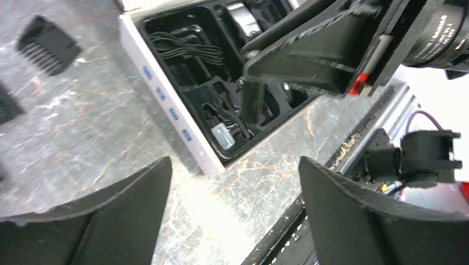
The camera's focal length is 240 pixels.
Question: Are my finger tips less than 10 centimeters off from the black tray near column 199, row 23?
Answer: Nope.

